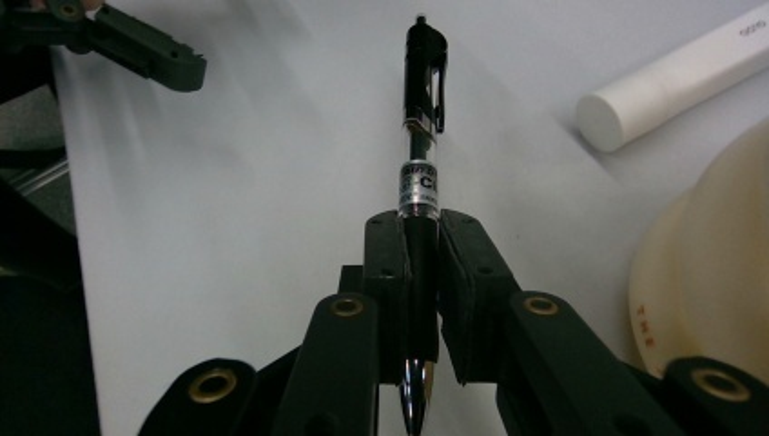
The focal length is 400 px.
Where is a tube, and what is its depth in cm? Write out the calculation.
Location: (670, 77)
Opposite edges: (667, 55), (693, 105)
Apparent size = √((693 − 667)² + (105 − 55)²) = 56 px
Actual size ≈ 2.2 cm
Distance = focal length × actual size ÷ apparent size = 400 × 2.2 ÷ 56 = 15.7 cm
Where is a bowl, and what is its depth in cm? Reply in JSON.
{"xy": [708, 273], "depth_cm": 8.7}
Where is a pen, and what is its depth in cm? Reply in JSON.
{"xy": [419, 171], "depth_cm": 9.8}
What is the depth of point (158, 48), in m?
0.156
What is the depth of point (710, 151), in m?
0.155
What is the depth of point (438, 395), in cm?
13.7
